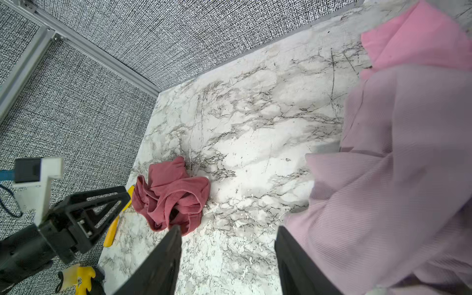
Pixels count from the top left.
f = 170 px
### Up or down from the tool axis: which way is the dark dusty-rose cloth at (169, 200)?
Down

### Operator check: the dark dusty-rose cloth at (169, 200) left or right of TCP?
Left

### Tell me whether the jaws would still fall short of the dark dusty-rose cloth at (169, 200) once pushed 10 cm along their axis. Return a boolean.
True

